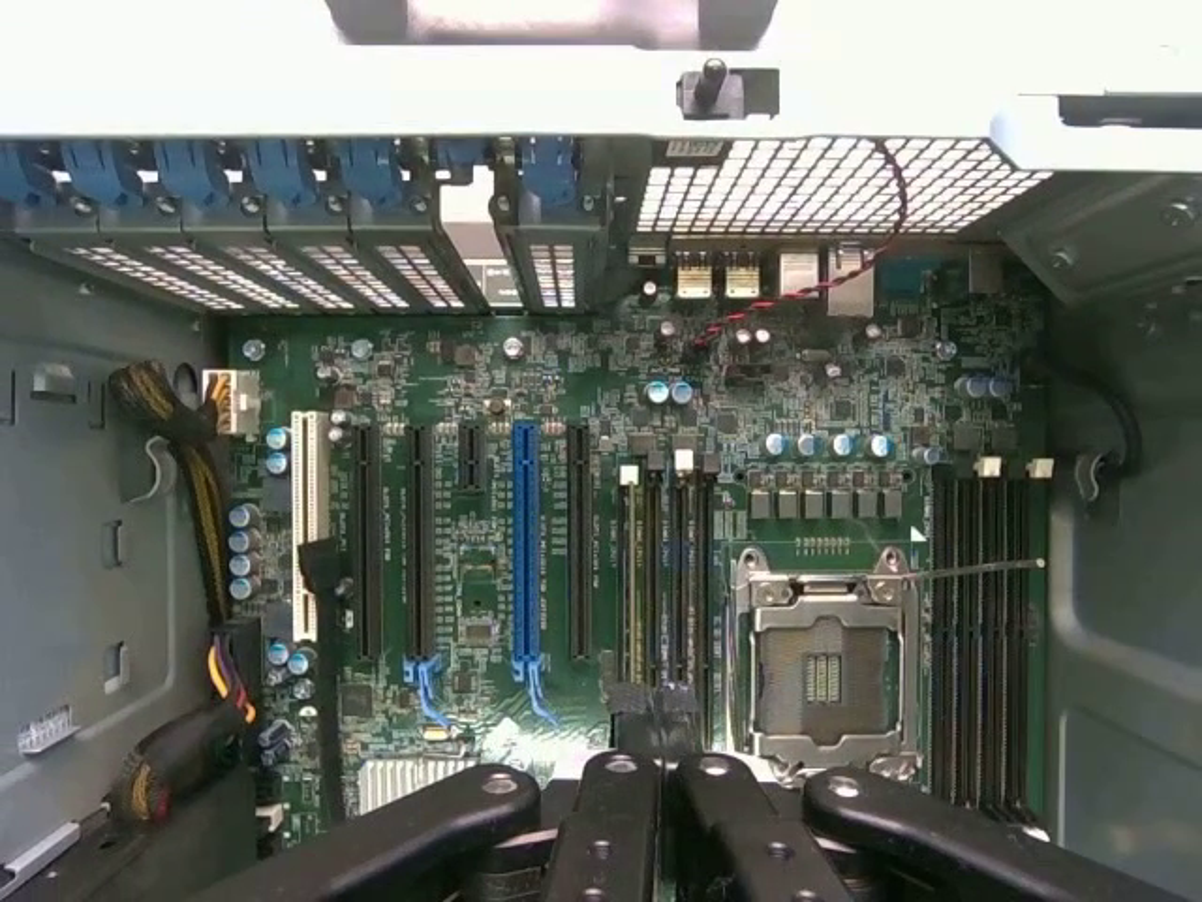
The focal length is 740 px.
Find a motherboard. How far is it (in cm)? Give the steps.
Location: (594, 515)
Endpoints: (230, 565), (1044, 530)
Size in the image = √((1044 - 230)² + (565 - 530)²) = 815 px
Actual size ≈ 32.0 cm
Depth = focal length · actual size / size in the image = 740 · 32.0 / 815 = 29.1 cm
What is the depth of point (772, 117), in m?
0.14
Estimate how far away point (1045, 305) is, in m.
0.29
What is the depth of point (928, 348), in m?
0.29
